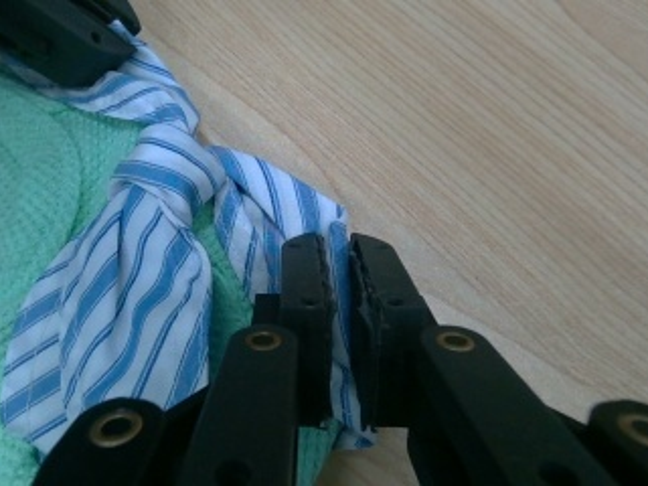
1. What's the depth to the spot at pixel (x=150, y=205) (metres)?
It's roughly 0.084 m from the lens.
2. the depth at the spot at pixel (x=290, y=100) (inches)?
Around 5.0 in.
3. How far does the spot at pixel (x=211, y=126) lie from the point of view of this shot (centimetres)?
Looks like 12.5 cm.
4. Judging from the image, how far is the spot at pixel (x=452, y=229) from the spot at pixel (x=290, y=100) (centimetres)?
It's about 5.8 cm.
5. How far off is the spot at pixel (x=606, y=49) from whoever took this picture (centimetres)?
Around 13.3 cm.
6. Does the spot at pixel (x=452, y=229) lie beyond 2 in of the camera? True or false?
true
